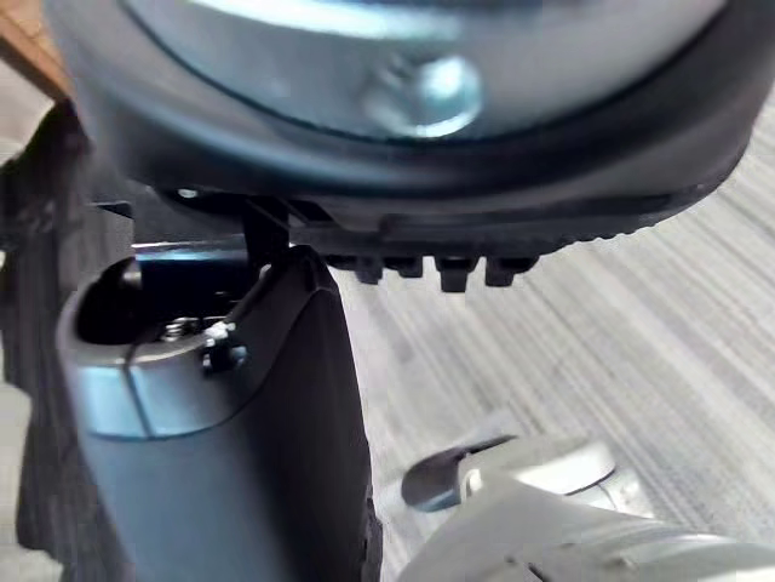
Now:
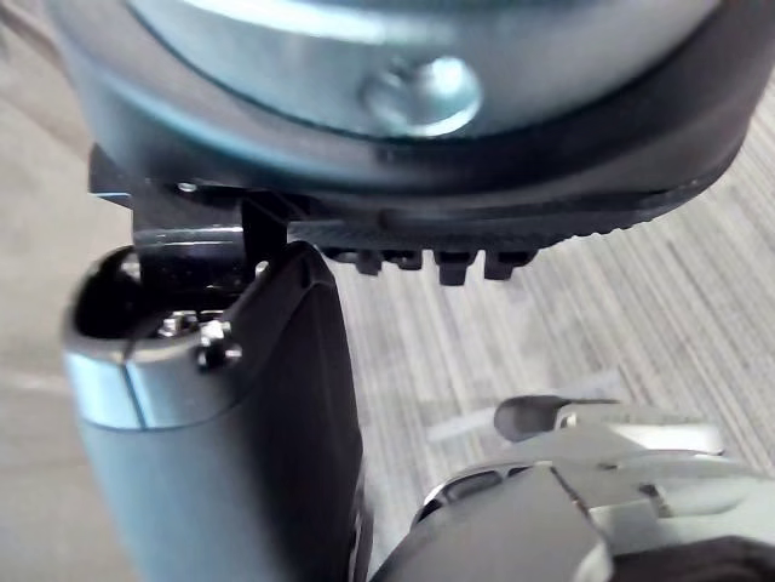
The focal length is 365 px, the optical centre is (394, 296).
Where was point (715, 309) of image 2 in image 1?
[572, 329]
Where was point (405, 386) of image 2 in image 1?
hidden
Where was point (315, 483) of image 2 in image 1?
on the gripper
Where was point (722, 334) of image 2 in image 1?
[584, 350]
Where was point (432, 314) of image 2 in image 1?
hidden
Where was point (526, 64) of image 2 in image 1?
moved
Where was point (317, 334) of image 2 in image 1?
on the gripper
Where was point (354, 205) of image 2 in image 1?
on the gripper
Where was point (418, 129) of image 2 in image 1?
moved
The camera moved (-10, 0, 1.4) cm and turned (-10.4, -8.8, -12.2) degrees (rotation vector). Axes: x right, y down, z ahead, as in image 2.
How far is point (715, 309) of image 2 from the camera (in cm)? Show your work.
In image 1: (572, 329)
Lens distortion: small
Corrected for the turn = (572, 329) rotated by (10.4, 8.8, 12.2) degrees = (640, 309)
Shift in x = 640 - 715 = -75 px
Pixels from centre = 640 - 394 = 246 px
Depth = (focal length × move right - pixels from centre × move ahead) / shift = (365 × (-10) - 246 × 1.4) / (-75) = (-3650 - 344.4) / (-75) = -3994.4 / (-75) = 53.3 cm
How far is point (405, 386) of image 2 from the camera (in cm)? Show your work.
In image 1: hidden, so can't triangulate
Estimated depth ≈ 70.3 cm
